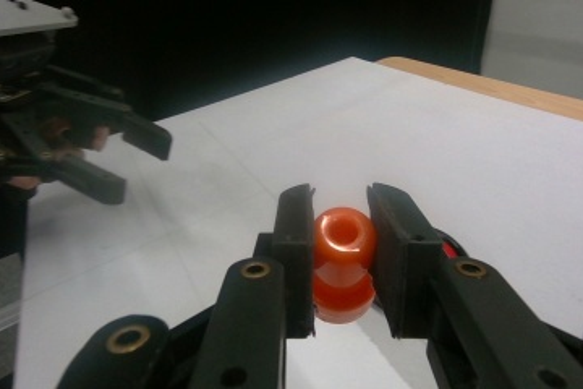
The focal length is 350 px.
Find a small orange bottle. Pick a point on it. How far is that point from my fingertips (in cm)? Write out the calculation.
Where the fingertips would meet: pixel (337, 221), depth ≈ 11.2 cm
Small orange bottle: pixel (345, 230), depth ≈ 9.5 cm
Forward = object depth - fingertip depth = 9.5 - 11.2 = -1.7 cm
Right of the fingertips ≈ 0.1 cm
Down from the fingertips ≈ 0.1 cm
Straight-line distance = √(forward² + right² + down²) = √((-1.7)² + 0.1² + 0.1²) = 1.7 cm
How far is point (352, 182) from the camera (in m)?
0.314
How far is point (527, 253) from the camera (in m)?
0.226
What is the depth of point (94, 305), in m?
0.238
